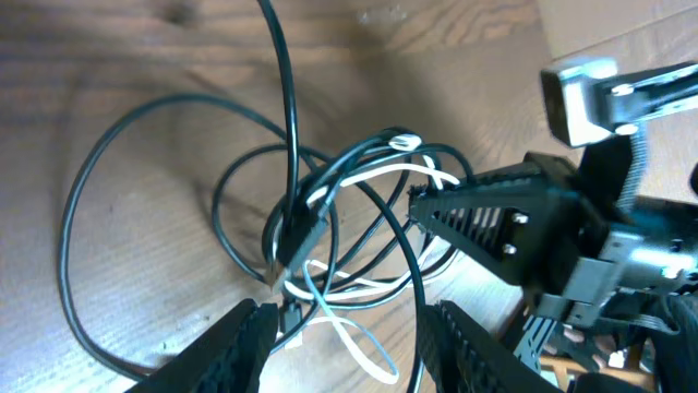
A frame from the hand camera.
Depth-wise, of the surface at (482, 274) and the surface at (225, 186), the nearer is the surface at (225, 186).
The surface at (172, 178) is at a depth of 23.0 cm.
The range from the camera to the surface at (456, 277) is 42.0 cm.
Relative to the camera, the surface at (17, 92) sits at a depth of 18.6 cm.
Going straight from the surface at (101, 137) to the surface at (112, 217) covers 4.8 cm.
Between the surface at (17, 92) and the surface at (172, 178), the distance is 8.6 cm.
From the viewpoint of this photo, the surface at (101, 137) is 20.7 cm away.
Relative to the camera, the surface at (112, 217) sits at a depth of 20.6 cm.
